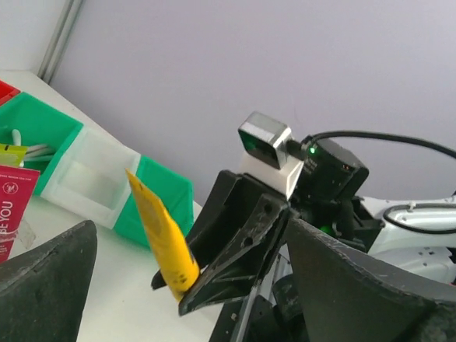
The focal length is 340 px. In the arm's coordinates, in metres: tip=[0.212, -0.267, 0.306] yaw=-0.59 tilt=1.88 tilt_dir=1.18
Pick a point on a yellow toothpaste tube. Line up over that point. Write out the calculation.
Yellow toothpaste tube: at (176, 262)
Spot straight below the gripper: below the picture
Offset right in the picture ≈ 0.030 m
Offset up in the picture ≈ 0.062 m
Picture right, in the arm's axes = (cos(yaw), sin(yaw)) = (cos(-0.59), sin(-0.59)) = (0.831, -0.556)
Picture up, in the arm's axes = (-sin(yaw), cos(yaw)) = (0.556, 0.831)
Move = offset right × picture right + offset up × picture up = 0.030 × (0.831, -0.556) + 0.062 × (0.556, 0.831) = (0.059, 0.035) m
Goal = tip + move = (0.212, -0.267) + (0.059, 0.035) = (0.271, -0.232) m
Length of the move = √(0.059² + 0.035²) = 0.069 m
Lined up before the move (within 0.02 m)? 0.069 ≥ 0.02, so no
